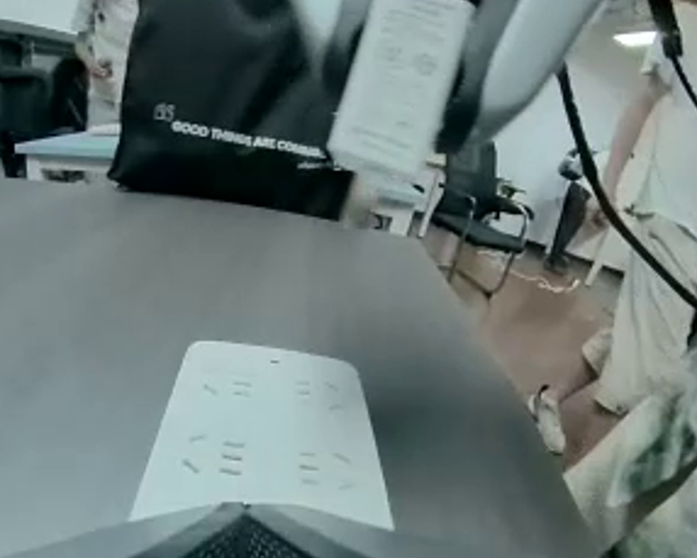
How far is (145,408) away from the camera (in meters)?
0.14

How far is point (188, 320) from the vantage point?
0.21m

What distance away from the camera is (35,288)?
18.3cm

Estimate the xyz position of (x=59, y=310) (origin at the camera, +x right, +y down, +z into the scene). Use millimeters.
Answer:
(-168, 15, 172)

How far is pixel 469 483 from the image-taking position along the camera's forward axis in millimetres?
160

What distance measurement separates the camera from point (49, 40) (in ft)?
5.33

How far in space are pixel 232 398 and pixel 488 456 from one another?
0.440 feet

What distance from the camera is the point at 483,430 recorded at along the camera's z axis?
20.1 cm

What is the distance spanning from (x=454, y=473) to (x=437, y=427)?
0.101 ft

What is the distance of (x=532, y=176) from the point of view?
3.85 metres

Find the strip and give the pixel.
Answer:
(264, 437)

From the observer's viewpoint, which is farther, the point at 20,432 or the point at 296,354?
the point at 296,354

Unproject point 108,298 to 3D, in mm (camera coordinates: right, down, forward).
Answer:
(-151, 9, 200)

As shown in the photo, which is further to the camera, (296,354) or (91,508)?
(296,354)

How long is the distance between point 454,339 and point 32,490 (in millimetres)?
279

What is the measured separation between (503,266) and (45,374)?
9.316 feet

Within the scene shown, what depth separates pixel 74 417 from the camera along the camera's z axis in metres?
0.12
